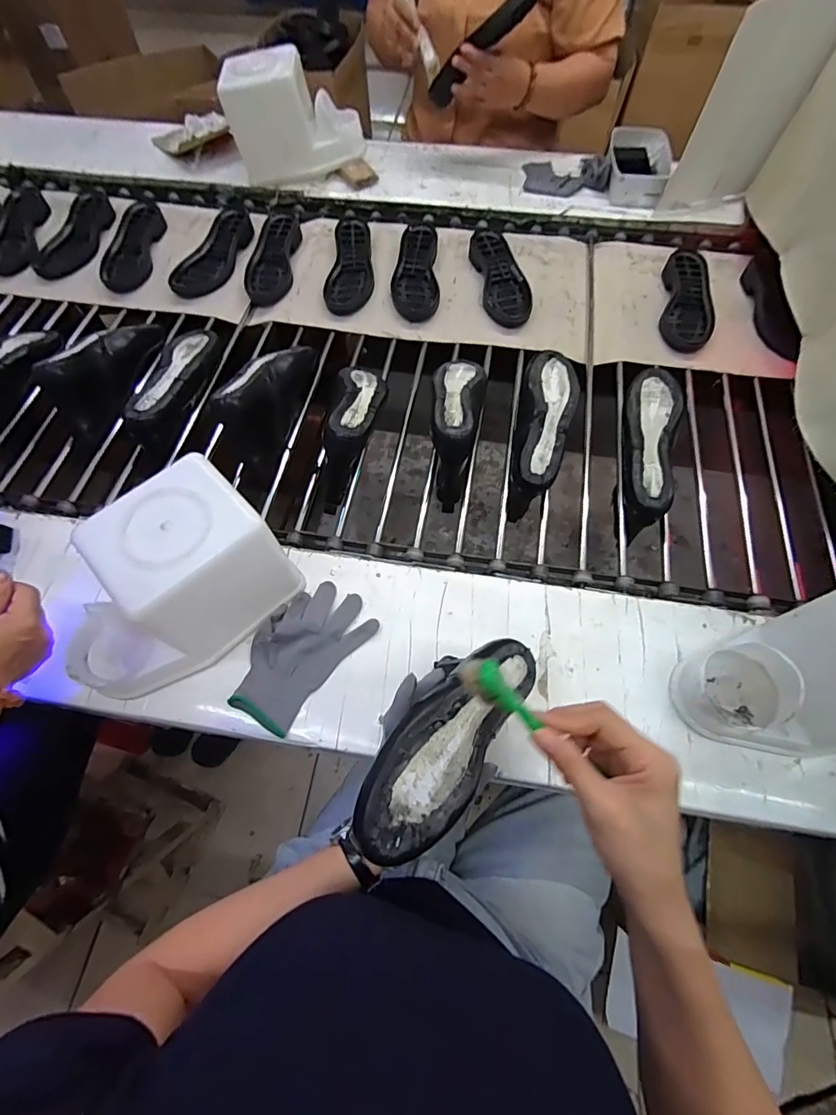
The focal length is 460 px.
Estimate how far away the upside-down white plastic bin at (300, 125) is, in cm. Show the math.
Edges: (265, 48), (314, 181)
Actual span ≈ 29.4 cm
Apparent span = √((314 - 265)² + (181 - 48)²) = 142 px
Depth = focal length × actual span / apparent span = 460 × 29.4 / 142 = 95.2 cm
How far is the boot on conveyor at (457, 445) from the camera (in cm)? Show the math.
Edges: (458, 360), (452, 512)
Actual span ≈ 23.4 cm
Apparent span = √((458 - 452)² + (512 - 360)²) = 152 px
Depth = focal length × actual span / apparent span = 460 × 23.4 / 152 = 70.8 cm
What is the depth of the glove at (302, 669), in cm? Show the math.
Edges: (357, 594), (250, 716)
Actual span ≈ 19.2 cm
Apparent span = √((357 - 250)² + (716 - 594)²) = 162 px
Depth = focal length × actual span / apparent span = 460 × 19.2 / 162 = 54.5 cm
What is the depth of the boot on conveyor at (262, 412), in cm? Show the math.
Edges: (296, 346), (248, 462)
Actual span ≈ 19.6 cm
Apparent span = √((296 - 248)² + (462 - 346)²) = 126 px
Depth = focal length × actual span / apparent span = 460 × 19.6 / 126 = 71.6 cm
